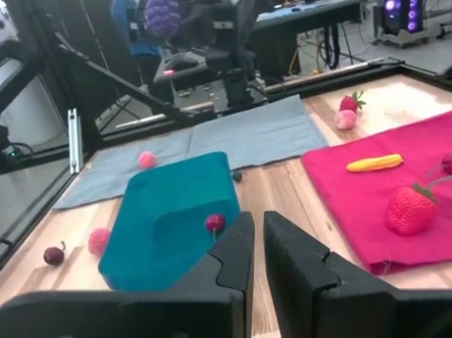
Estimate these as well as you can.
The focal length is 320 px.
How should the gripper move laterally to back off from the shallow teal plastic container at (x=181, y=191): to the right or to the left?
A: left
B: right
B: right
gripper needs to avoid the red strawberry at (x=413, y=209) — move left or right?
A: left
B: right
A: left
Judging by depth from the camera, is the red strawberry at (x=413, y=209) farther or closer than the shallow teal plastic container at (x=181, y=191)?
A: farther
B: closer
B: closer
